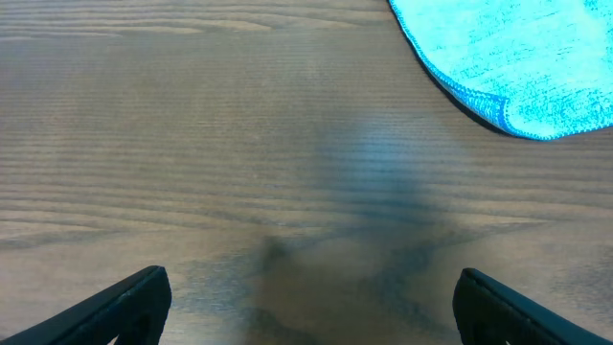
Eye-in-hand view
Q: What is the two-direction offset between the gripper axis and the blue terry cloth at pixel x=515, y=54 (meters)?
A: It's 0.155 m to the right and 0.051 m up in the gripper's frame.
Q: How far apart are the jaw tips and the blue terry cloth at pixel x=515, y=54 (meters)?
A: 0.240 m in a straight line.
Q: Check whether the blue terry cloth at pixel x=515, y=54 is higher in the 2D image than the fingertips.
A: Yes.
